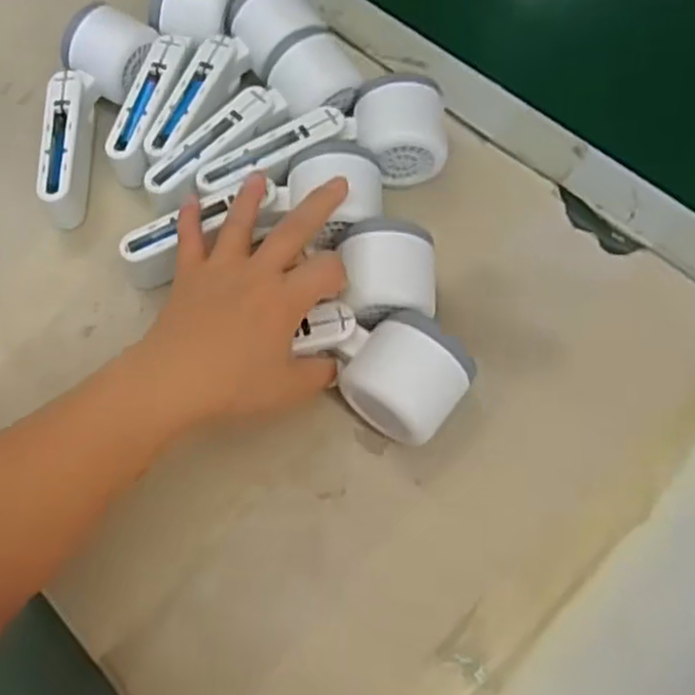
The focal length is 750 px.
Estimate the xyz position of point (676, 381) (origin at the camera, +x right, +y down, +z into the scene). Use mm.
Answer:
(182, 18, 471)

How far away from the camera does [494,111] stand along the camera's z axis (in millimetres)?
541

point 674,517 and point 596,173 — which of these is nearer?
point 674,517

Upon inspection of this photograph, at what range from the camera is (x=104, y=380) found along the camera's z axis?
0.365 meters

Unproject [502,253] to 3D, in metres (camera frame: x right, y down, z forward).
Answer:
(0.094, -0.060, 0.499)

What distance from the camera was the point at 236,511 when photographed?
1.386 ft

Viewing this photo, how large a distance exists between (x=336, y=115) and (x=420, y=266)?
11.6 cm

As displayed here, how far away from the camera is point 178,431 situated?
386 mm

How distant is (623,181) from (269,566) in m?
0.339

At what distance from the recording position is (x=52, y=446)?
34.5 centimetres

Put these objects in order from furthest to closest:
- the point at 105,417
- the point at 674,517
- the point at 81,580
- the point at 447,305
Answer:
the point at 447,305 > the point at 674,517 > the point at 81,580 > the point at 105,417

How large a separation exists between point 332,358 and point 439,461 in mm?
82

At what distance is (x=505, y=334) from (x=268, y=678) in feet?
0.784

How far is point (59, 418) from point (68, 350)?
115mm

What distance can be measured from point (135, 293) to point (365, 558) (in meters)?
0.211

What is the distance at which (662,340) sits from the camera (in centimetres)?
48.1

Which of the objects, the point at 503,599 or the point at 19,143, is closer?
the point at 503,599

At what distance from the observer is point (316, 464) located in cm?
43.4

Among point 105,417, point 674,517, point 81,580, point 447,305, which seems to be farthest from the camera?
point 447,305

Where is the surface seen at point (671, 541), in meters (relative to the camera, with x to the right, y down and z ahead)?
(0.163, 0.100, 0.437)

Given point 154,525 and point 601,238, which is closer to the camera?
point 154,525

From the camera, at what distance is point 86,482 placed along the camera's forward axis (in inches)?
14.05

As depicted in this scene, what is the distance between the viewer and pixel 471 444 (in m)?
0.445
